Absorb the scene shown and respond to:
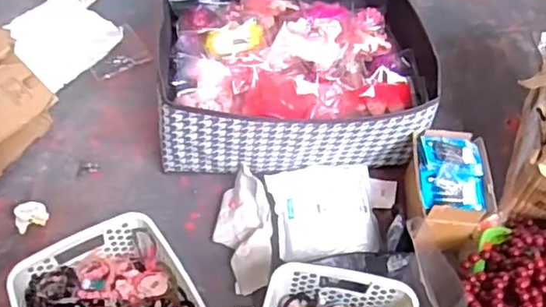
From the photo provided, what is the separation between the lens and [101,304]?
2.547 ft

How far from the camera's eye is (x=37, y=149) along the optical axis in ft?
3.239

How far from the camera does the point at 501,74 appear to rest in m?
1.151

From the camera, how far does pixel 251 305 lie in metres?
0.849

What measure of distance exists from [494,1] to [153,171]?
854 mm

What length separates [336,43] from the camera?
38.66 inches

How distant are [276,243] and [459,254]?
28.8 cm

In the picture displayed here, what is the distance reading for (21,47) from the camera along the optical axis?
110.9cm

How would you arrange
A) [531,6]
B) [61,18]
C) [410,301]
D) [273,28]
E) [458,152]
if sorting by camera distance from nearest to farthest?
[410,301]
[458,152]
[273,28]
[61,18]
[531,6]

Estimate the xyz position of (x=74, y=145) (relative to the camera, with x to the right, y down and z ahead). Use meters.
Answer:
(-0.327, -0.014, 1.000)

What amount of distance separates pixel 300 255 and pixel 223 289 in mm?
119

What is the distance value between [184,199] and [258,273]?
0.175 m

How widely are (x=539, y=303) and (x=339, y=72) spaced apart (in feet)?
1.433

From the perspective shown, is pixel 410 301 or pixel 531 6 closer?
pixel 410 301

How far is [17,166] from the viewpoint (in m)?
0.961

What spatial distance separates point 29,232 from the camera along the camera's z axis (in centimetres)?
90.3

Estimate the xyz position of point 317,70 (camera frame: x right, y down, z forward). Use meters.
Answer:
(0.070, -0.131, 0.937)

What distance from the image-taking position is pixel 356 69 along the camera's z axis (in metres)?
0.949

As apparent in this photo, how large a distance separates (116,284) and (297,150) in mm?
311

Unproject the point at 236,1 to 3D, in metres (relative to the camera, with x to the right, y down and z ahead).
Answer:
(-0.064, -0.268, 1.048)

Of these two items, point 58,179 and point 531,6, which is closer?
point 58,179

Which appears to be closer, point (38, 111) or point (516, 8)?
point (38, 111)

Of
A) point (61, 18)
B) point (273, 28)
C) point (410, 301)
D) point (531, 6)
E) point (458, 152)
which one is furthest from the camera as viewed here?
point (531, 6)
